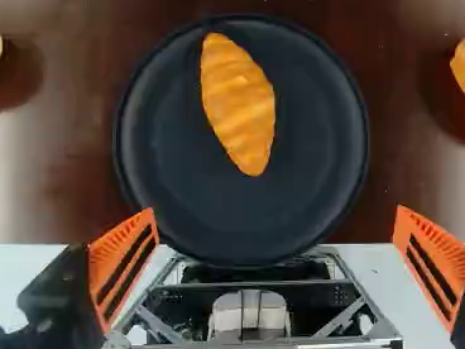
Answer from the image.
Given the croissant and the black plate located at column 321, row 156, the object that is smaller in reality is the croissant.
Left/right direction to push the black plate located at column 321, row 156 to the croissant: left.
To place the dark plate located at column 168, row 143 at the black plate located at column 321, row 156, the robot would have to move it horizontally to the right in the image.
